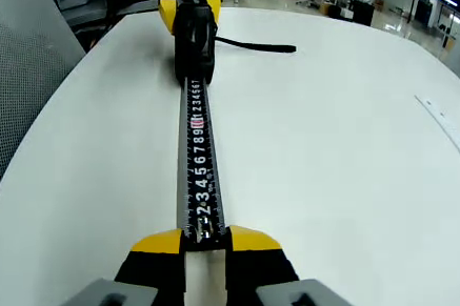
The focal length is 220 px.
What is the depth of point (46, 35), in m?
0.266
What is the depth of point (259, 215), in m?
0.139
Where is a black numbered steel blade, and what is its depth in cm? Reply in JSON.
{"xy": [202, 222], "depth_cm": 12.3}
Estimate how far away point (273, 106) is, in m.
0.226
